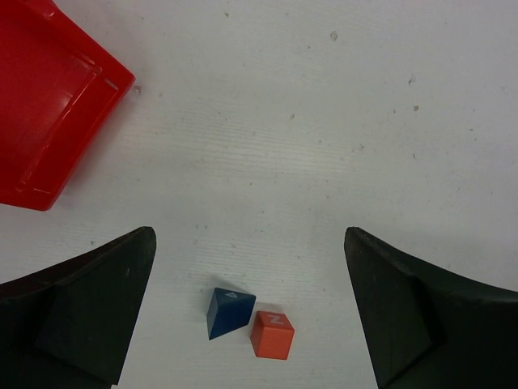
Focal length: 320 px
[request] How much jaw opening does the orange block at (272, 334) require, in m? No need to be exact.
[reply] Around 0.04 meters
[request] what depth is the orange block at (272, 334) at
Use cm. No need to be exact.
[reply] Around 27 centimeters
